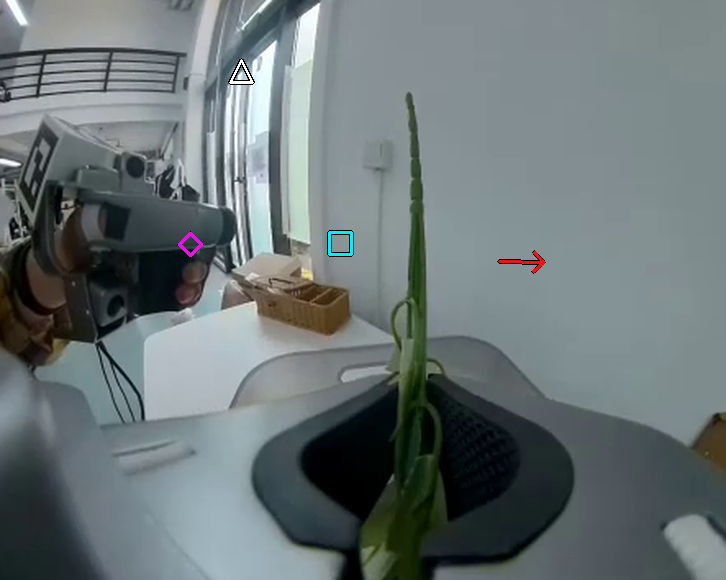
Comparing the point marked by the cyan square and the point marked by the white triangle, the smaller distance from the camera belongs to the point marked by the cyan square.
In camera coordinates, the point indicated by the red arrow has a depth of 0.447 metres.
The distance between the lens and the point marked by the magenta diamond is 0.136 metres.
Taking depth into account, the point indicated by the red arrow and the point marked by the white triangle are 3.144 metres apart.
